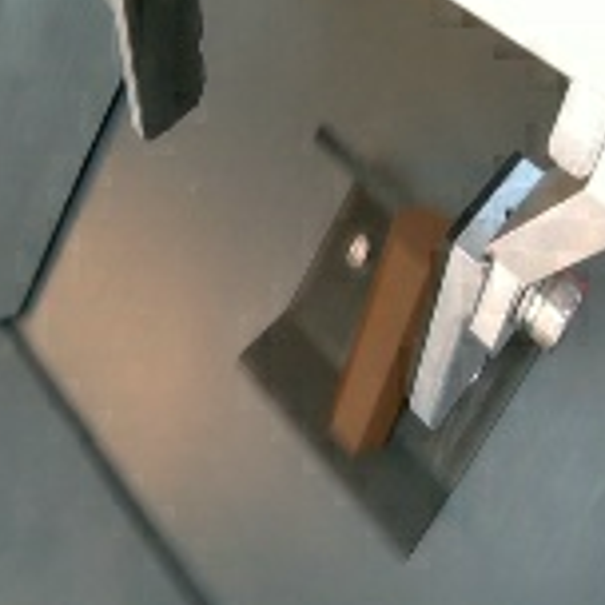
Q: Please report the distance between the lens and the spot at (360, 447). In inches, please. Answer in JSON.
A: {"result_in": 12.6}
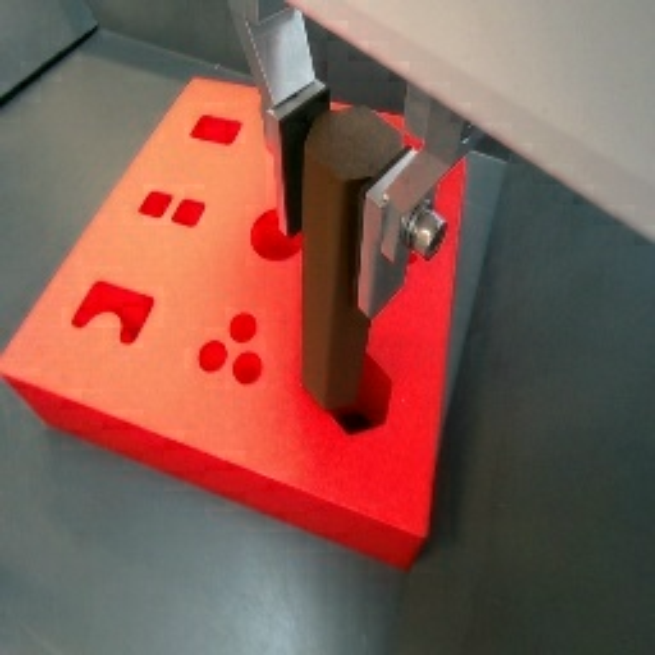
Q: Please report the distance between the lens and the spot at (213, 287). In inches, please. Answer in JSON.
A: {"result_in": 9.2}
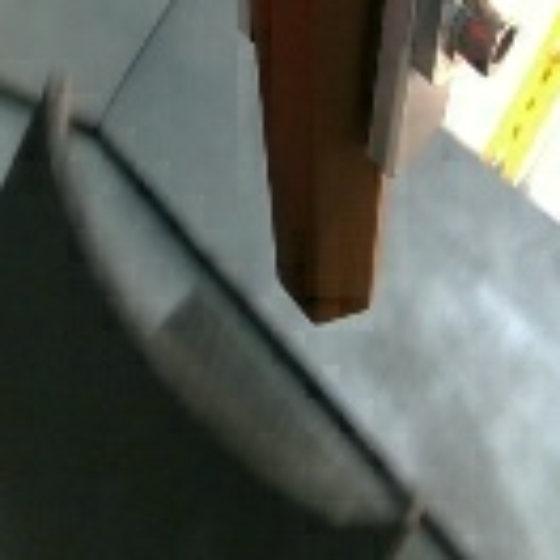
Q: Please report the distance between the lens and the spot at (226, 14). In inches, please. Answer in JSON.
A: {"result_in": 21.1}
